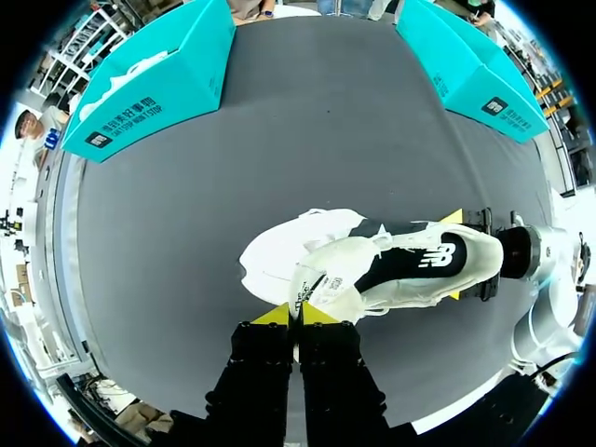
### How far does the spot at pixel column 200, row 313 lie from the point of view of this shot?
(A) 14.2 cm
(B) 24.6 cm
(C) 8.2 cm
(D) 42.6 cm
B

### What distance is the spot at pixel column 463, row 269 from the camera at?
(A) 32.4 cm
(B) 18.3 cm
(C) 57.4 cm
B

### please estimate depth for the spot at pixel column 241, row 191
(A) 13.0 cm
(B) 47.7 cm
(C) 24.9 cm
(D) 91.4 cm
C

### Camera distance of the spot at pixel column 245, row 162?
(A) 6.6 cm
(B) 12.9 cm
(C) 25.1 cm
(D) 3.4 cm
C

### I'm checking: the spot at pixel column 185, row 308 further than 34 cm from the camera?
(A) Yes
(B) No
B

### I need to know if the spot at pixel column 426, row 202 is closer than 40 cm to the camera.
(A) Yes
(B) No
A

